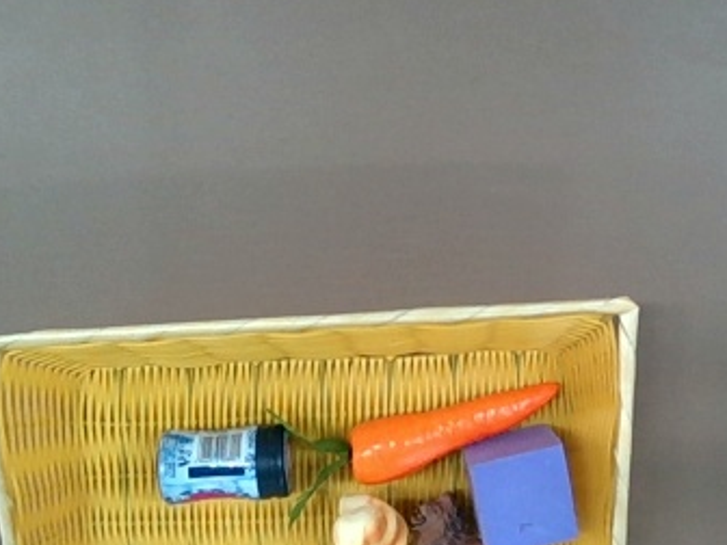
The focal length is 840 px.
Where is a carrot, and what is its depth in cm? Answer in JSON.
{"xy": [392, 446], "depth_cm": 53.0}
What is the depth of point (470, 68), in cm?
52.1
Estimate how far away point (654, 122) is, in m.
0.53
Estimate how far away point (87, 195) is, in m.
0.53
